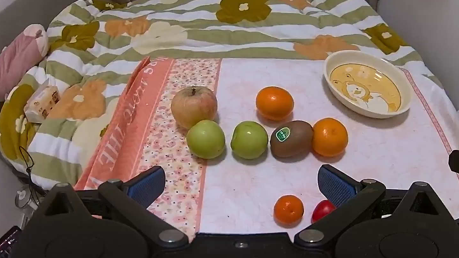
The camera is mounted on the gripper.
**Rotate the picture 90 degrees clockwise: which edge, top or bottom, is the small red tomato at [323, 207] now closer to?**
bottom

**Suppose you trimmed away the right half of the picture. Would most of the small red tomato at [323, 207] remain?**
no

